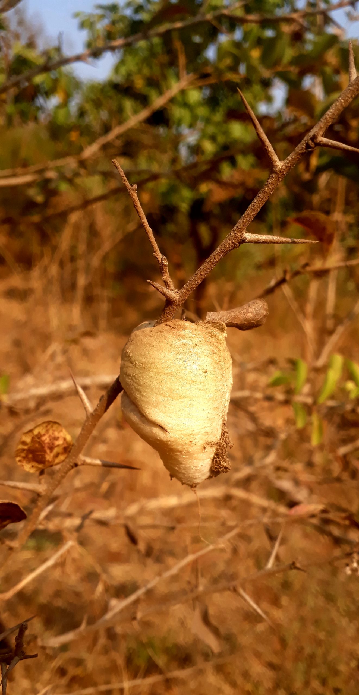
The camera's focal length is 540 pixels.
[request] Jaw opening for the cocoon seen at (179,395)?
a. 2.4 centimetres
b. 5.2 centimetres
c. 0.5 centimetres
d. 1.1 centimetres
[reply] a
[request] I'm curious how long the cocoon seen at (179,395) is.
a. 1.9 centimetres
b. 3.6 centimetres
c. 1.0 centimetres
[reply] b
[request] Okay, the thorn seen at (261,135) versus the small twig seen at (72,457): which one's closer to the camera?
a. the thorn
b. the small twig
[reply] a
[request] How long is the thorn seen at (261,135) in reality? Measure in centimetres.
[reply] 1.8 centimetres
